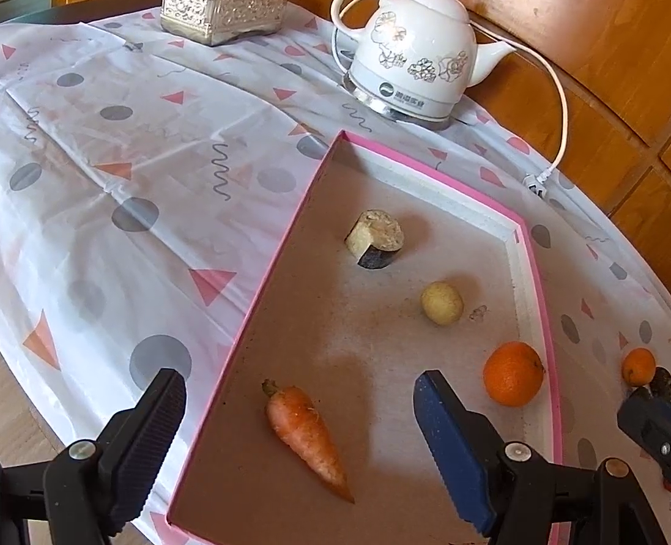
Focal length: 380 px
Between the spot at pixel (163, 478) and the spot at pixel (621, 254), the lens is nearest to the spot at pixel (163, 478).
The distance between the lens and the spot at pixel (180, 117) is 11 in.
Between the spot at pixel (453, 542) and the spot at pixel (177, 173), the one that lies farther from the camera is the spot at pixel (177, 173).
The camera is separated from the spot at pixel (572, 374) by 10 in.
